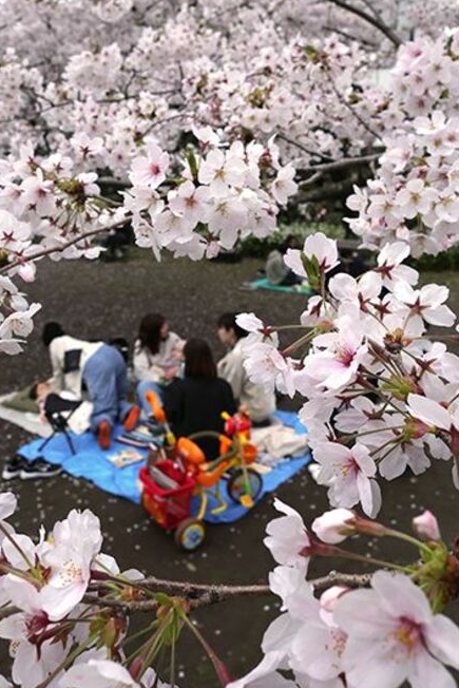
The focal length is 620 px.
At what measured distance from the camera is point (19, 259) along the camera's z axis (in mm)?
1931

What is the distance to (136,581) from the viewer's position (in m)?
0.94

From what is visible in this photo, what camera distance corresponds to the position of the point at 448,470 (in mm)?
4804

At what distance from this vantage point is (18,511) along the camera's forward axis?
169 inches

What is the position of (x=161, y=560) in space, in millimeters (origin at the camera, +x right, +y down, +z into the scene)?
(-411, 1291, 3864)

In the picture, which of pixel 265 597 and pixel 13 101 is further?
pixel 13 101

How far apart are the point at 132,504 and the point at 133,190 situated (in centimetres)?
301

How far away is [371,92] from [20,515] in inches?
141

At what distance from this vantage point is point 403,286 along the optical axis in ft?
4.84

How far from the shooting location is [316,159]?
458 cm

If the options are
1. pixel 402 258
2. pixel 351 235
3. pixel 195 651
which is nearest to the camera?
pixel 402 258

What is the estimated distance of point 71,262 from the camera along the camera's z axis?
500 inches

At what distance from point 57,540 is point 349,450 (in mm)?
533

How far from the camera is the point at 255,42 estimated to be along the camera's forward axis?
5.69m

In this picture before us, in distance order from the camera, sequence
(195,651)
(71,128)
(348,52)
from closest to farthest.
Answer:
(195,651)
(348,52)
(71,128)

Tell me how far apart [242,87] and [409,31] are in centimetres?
591

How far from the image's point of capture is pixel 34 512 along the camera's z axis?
14.3ft

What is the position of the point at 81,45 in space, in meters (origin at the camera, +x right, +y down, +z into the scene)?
(-2.13, -4.29, 8.55)

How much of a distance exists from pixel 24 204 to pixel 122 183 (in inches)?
30.4

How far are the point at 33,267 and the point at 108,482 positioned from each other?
2.95 metres

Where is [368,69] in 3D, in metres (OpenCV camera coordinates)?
(1.21, -2.39, 5.27)

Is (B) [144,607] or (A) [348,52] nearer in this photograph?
(B) [144,607]

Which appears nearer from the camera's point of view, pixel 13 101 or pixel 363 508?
pixel 363 508
